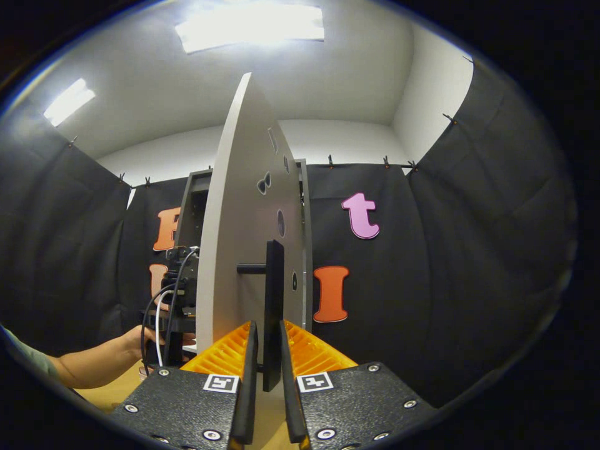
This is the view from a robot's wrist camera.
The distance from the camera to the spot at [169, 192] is 40 in.
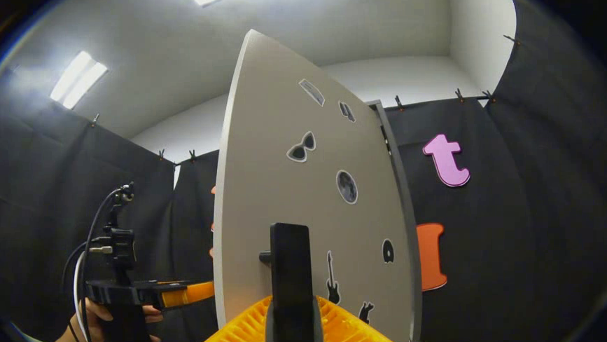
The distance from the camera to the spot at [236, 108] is 7 in.
